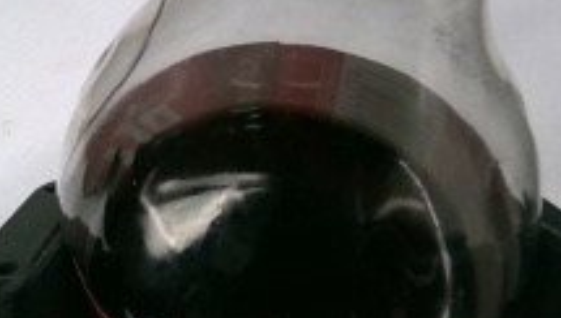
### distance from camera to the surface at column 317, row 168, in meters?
0.07

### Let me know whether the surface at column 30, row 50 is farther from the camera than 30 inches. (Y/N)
N

